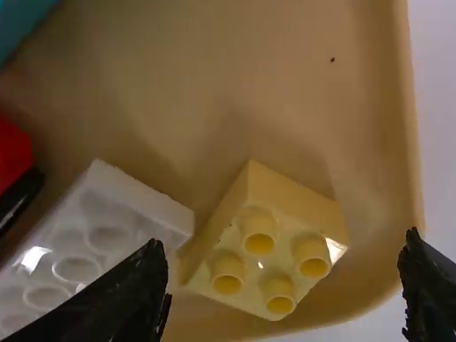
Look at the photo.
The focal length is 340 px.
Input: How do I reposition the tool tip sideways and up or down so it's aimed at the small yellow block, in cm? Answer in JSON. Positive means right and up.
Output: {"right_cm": 0.1, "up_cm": 0.5}
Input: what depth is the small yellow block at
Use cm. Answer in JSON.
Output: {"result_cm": 9.3}
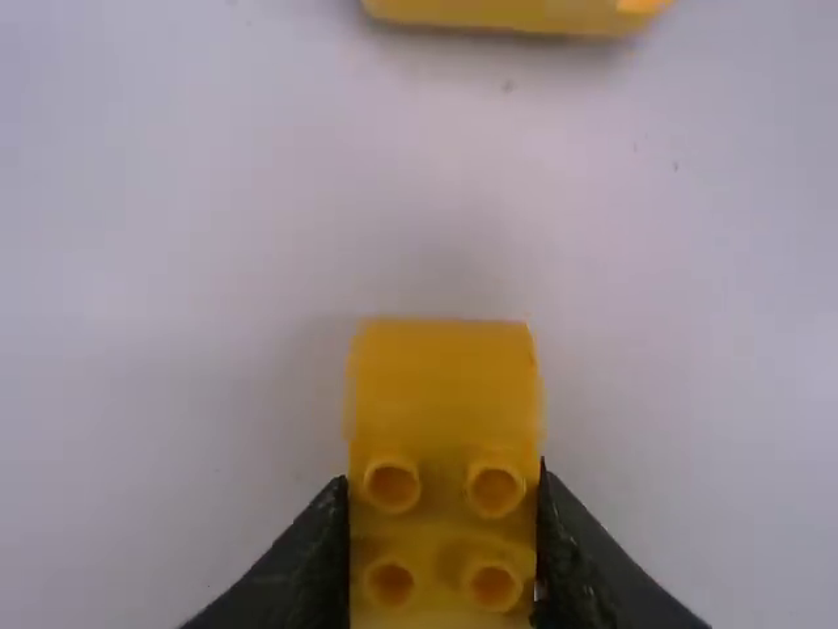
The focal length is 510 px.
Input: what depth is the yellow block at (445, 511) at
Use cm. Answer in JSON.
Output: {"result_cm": 8.1}
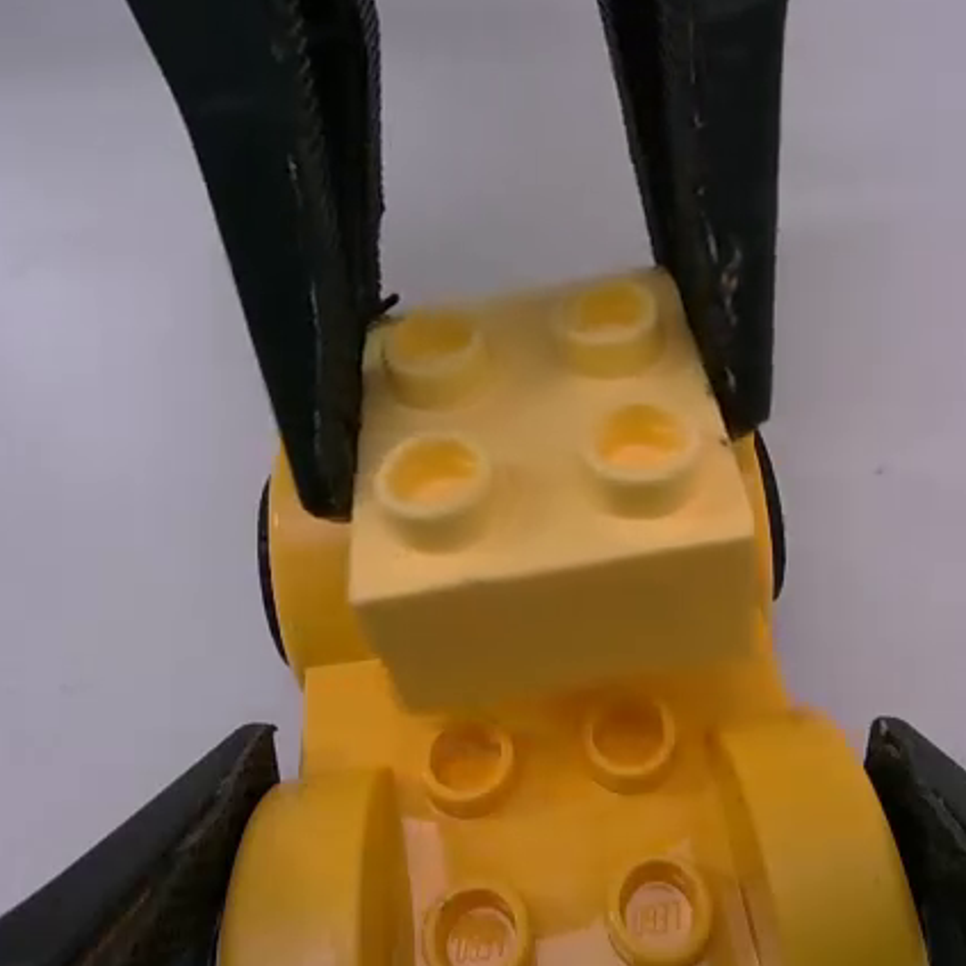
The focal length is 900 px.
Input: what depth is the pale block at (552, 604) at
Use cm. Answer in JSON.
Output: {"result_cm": 7.4}
